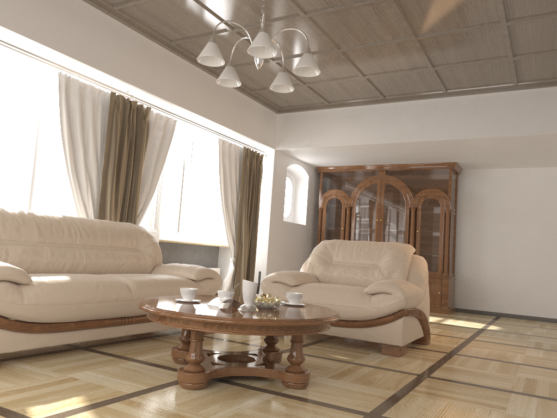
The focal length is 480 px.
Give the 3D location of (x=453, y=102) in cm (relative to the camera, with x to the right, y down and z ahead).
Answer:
(223, -135, 612)

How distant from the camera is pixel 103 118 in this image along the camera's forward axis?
188 inches

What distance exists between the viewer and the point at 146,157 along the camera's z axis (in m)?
5.34

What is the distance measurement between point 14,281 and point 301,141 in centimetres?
506

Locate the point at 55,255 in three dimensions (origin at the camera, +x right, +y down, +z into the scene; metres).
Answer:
(-1.56, 0.33, 3.38)

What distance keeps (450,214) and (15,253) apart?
6.12m

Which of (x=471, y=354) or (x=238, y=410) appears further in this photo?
(x=471, y=354)

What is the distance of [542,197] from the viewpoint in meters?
7.29

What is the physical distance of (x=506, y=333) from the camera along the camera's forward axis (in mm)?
5409

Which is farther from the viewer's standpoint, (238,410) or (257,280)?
(257,280)

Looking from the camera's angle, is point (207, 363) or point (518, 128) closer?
point (207, 363)

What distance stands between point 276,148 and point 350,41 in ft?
8.82

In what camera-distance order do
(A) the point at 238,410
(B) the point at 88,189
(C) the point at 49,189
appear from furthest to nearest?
(C) the point at 49,189
(B) the point at 88,189
(A) the point at 238,410

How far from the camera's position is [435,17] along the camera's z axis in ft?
14.1

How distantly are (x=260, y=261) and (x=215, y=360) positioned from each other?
4.53 meters

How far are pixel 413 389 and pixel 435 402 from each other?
0.24 m

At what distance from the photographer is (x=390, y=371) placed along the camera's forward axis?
313 cm

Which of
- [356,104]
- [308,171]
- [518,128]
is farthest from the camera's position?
[308,171]

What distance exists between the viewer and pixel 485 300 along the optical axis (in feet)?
24.6

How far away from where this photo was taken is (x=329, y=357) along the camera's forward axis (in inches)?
136

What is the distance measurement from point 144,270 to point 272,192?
11.4ft

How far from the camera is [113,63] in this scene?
466 cm

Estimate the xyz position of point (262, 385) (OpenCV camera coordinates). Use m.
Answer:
(-0.08, 0.94, 2.58)
